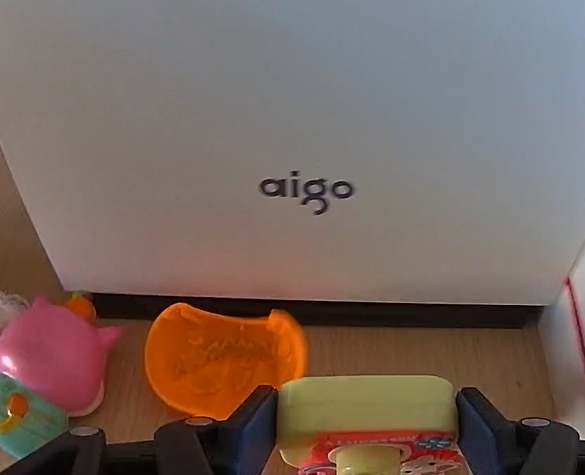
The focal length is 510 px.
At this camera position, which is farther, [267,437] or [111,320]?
[111,320]

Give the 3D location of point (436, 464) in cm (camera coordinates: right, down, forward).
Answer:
(3.6, 5.8, 11.9)

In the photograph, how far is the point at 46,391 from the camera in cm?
17.7

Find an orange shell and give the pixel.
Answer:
[221,361]

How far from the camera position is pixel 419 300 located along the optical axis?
22.0cm

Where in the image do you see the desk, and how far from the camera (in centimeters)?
(427,361), 21.4 centimeters

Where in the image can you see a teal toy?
(18, 414)

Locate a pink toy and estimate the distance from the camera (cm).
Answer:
(48, 361), 18.1 cm

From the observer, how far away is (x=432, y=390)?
11.4 cm

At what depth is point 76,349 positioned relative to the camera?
190 mm

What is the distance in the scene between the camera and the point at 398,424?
11.0cm

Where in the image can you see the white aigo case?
(317,48)

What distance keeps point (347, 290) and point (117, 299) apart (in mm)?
108

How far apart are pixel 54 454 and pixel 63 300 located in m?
0.176

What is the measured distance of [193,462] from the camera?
3.03 inches

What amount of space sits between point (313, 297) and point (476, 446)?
132mm

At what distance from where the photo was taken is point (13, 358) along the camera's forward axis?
17.7 centimetres

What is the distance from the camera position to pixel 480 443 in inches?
3.76

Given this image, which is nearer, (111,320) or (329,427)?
(329,427)

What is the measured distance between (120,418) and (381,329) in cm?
12.1

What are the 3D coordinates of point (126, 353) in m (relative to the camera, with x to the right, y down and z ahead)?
(-0.075, 0.050, 0.219)
